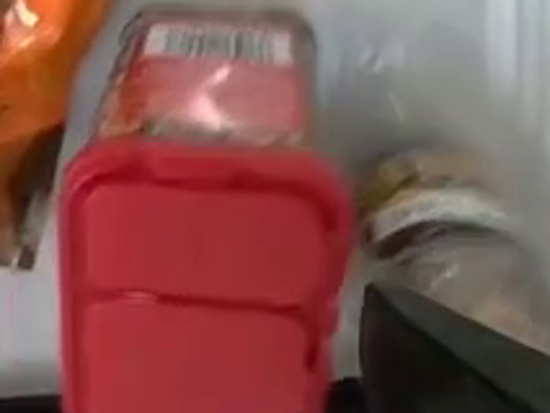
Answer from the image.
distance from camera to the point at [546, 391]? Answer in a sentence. In this image, the depth of the point at [546, 391] is roughly 8.1 cm.
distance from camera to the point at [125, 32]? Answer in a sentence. In this image, the depth of the point at [125, 32] is roughly 19.1 cm.
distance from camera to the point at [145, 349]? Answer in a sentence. In this image, the depth of the point at [145, 349] is roughly 14.0 cm.
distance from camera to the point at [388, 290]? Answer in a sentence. In this image, the depth of the point at [388, 290] is roughly 10.7 cm.
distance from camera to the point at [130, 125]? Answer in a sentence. In this image, the depth of the point at [130, 125] is roughly 13.8 cm.
